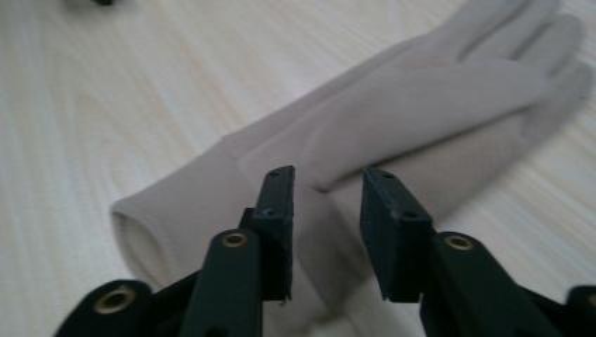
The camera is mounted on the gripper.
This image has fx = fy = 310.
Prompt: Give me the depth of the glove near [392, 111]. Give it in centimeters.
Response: It's about 11.8 centimeters away.

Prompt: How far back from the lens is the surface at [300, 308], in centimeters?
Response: Roughly 9.6 centimeters.

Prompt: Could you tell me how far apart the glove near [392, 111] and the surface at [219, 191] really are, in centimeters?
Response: I get 7.5 centimeters.

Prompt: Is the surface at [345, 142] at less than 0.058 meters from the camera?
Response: no

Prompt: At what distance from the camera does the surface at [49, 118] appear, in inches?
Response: Looks like 6.7 inches.

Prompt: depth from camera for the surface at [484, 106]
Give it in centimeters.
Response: Around 12.0 centimeters.

